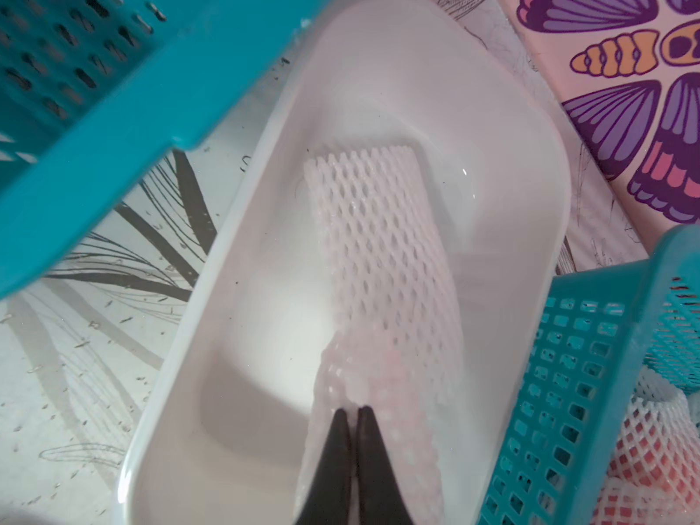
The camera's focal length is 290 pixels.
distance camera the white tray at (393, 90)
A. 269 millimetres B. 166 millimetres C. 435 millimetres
B.
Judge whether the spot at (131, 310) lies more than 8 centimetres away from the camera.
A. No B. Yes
B.
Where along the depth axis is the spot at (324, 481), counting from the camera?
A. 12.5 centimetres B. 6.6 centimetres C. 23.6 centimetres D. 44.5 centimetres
B.
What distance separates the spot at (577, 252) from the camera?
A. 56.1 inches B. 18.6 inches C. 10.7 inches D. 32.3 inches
C.
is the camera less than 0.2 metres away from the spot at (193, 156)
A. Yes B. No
A.
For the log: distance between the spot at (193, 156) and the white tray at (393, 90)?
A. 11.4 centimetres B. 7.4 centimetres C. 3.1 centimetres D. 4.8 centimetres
A.
